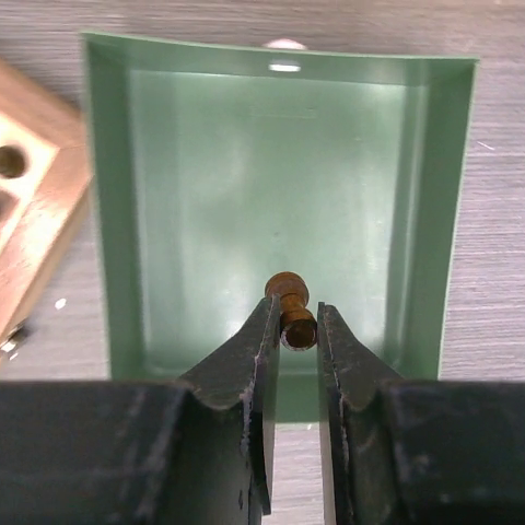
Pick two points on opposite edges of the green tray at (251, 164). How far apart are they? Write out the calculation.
Physical span ≈ 18.6 cm
Edges: (99, 205), (452, 229)
Apparent span = √((452 − 99)² + (229 − 205)²) = 354 px
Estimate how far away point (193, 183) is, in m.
0.262
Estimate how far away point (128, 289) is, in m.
0.245
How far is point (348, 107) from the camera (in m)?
0.261
